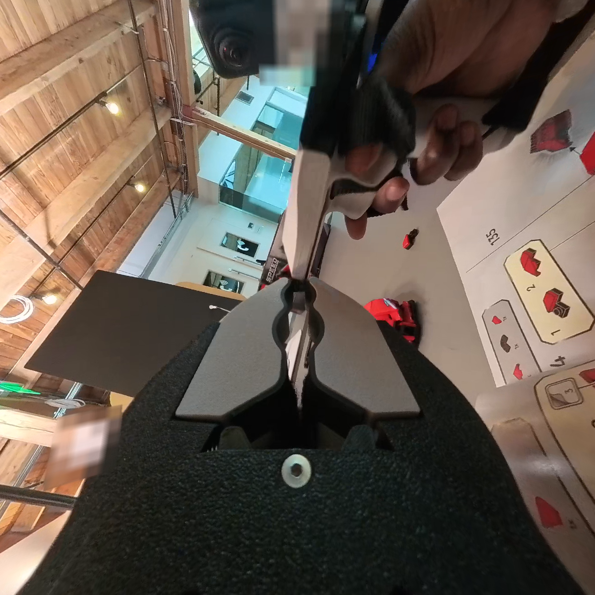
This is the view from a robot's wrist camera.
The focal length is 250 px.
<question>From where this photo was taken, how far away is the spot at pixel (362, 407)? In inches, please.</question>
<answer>About 2.6 inches from the camera.</answer>
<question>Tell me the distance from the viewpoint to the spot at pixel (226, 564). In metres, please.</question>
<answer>The depth is 0.039 metres.</answer>
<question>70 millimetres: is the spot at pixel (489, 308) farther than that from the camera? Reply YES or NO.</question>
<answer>YES.</answer>
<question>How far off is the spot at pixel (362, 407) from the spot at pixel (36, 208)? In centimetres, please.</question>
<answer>Roughly 417.0 centimetres.</answer>
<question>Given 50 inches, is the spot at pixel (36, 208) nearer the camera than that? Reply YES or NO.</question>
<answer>NO.</answer>
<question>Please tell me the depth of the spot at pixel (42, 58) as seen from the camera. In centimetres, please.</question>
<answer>The spot at pixel (42, 58) sits about 226.6 centimetres away.</answer>
